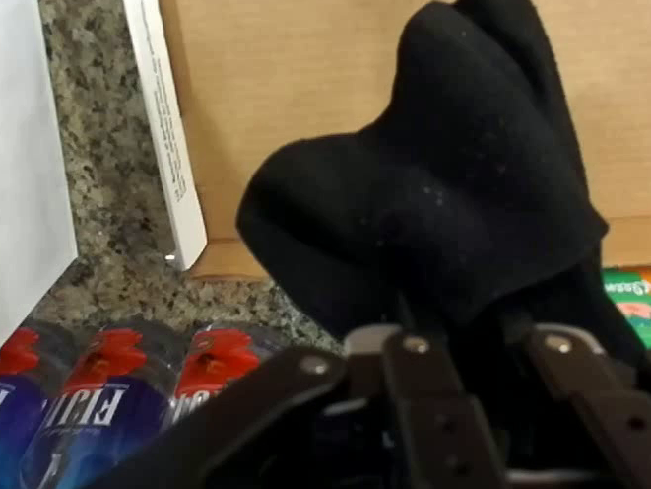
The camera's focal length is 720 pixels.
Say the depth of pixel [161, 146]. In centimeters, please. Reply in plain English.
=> It's about 38.8 cm away.
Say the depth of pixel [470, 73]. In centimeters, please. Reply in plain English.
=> It's about 15.2 cm away.
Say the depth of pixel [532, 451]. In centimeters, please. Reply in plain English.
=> It's about 13.3 cm away.
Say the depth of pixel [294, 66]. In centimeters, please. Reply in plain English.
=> It's about 39.9 cm away.
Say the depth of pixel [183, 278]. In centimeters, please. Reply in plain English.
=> It's about 47.7 cm away.
